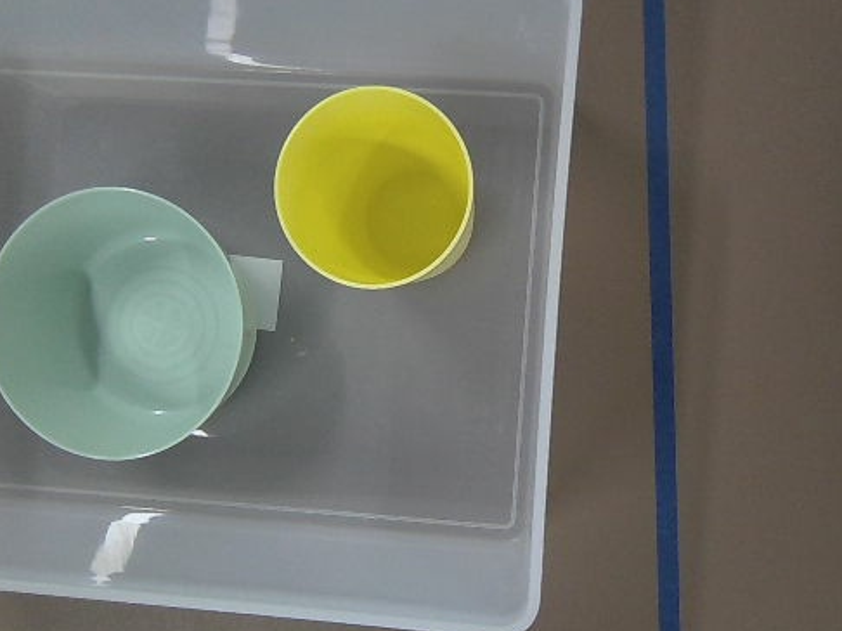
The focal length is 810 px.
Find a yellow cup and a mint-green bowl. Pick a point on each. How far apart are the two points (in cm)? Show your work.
Yellow cup: at (371, 177), depth ≈ 37.1 cm
Mint-green bowl: at (115, 335), depth ≈ 39.5 cm
Gap across the image ≈ 14.8 cm
Depth gap = 39.5 - 37.1 = 2.4 cm
Distance = √(gap across the image² + depth gap²) = √(14.8² + 2.4²) = 15.0 cm
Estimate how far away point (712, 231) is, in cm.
37.8
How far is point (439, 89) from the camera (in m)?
0.385
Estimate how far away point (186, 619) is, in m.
0.399
